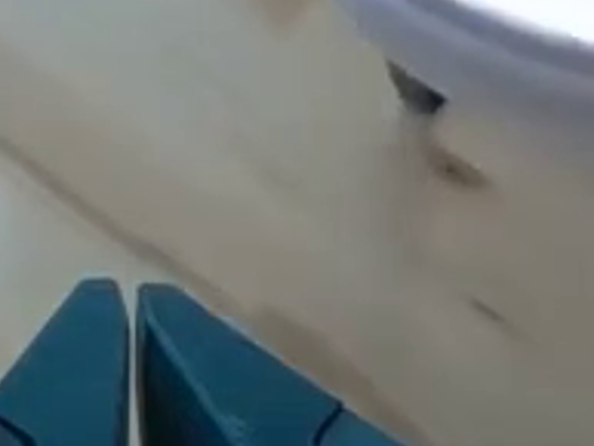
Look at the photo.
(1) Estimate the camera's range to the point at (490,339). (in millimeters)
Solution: Somewhere near 289 mm.
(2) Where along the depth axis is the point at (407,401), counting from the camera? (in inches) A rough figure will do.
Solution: Around 11 in.
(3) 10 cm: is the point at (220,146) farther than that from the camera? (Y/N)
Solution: Y
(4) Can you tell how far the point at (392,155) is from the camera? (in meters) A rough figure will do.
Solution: Looks like 0.31 m.
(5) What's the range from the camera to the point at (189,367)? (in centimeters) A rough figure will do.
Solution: 8 cm or so.
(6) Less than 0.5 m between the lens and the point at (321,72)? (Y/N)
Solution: Y
